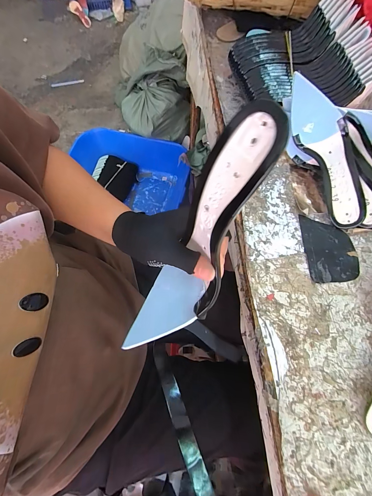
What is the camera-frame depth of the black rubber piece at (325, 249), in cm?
37.4
